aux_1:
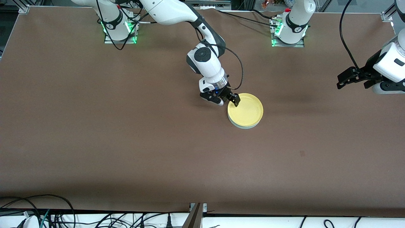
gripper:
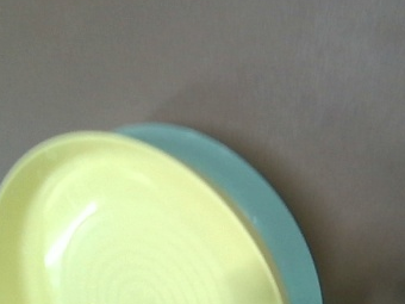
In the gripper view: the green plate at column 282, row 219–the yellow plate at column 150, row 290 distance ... 9 centimeters
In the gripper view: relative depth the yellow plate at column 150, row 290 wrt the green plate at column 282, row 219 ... 4 centimeters
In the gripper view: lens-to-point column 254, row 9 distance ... 21 centimeters
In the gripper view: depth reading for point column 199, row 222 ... 22 centimeters
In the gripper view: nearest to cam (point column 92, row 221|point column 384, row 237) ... point column 384, row 237
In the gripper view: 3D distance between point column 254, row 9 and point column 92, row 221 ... 14 centimeters
